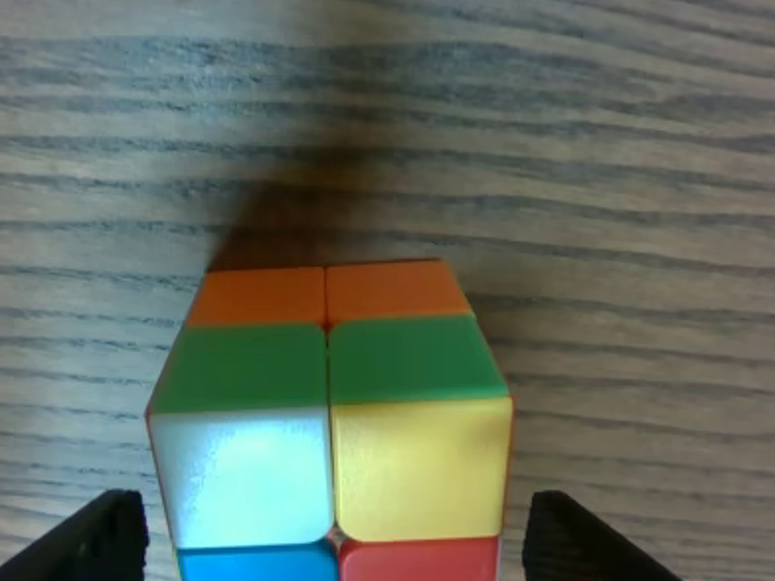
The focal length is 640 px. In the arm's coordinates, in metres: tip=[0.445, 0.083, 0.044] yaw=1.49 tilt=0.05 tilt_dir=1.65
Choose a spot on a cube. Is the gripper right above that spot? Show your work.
Cube: pixel (331, 457)
Where the gripper would land: (323, 529)
Offset right in the image ≈ 0.001 m
Offset up in the image ≈ 0.016 m
Image right, in the arm's axes = (cos(yaw), sin(yaw)) = (cos(1.49), sin(1.49)) = (0.081, 0.997)
Image up, in the arm's axes = (-sin(yaw), cos(yaw)) = (-0.997, 0.081)
Move = offset right × image right + offset up × image up = 0.001 × (0.081, 0.997) + 0.016 × (-0.997, 0.081) = (-0.016, 0.002) m
New position = tip + move = (0.445, 0.083) + (-0.016, 0.002) = (0.429, 0.085) m
Distance to move = √((-0.016)² + 0.002²) = 0.016 m
Lined up (within 0.02 m)? 0.016 < 0.02, so yes
